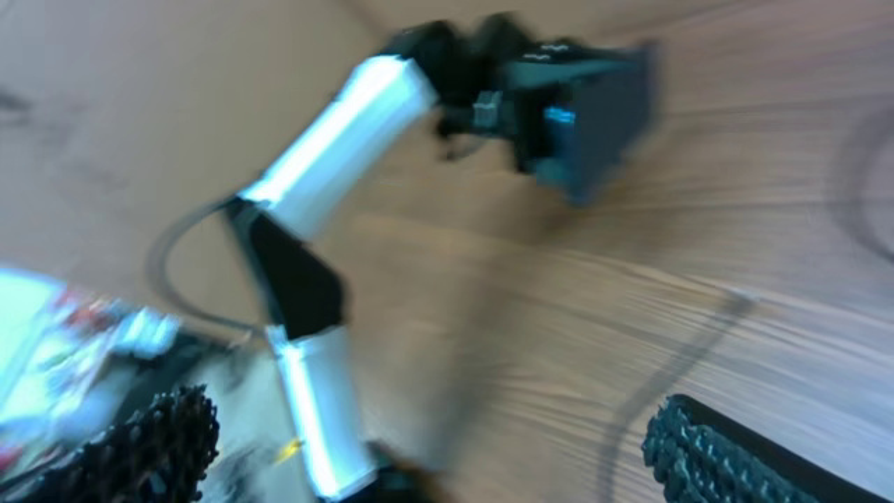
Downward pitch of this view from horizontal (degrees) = 39
